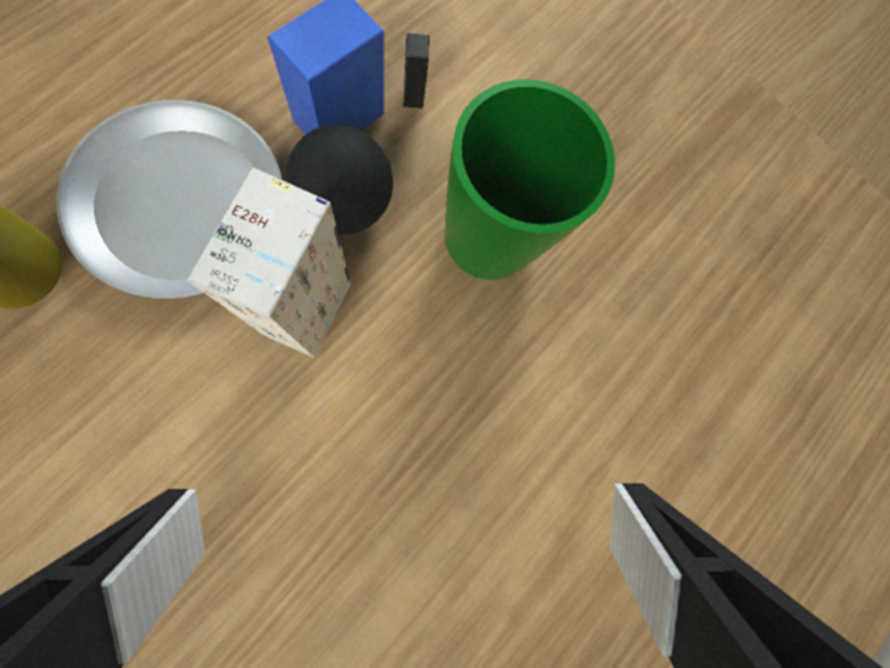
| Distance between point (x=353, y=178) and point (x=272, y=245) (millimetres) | 96 |
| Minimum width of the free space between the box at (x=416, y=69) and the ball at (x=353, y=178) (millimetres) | 55 |
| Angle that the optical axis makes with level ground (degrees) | 78 |
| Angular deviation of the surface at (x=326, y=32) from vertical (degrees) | 90 |
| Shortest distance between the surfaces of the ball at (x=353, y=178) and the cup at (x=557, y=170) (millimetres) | 35 |
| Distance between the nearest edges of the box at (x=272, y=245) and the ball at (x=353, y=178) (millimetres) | 18 |
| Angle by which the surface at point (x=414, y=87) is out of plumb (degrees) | 0 |
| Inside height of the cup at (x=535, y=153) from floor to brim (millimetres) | 102 |
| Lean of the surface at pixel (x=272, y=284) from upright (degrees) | 90 |
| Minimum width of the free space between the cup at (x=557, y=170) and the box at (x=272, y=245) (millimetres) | 63 |
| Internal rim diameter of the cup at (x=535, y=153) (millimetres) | 75 |
